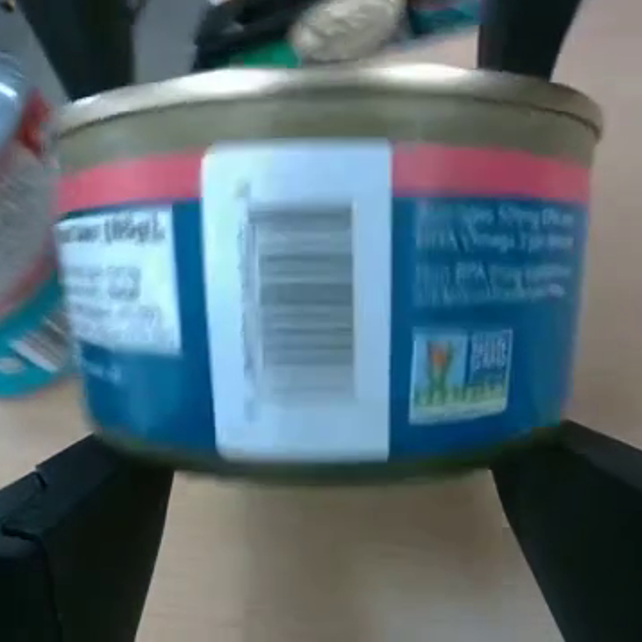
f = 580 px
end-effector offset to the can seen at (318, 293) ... left 6 millimeters; up 37 millimeters; back 36 millimeters
